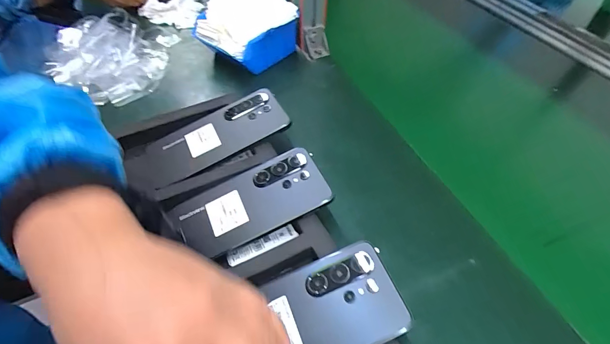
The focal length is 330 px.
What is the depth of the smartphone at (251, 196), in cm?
33.3
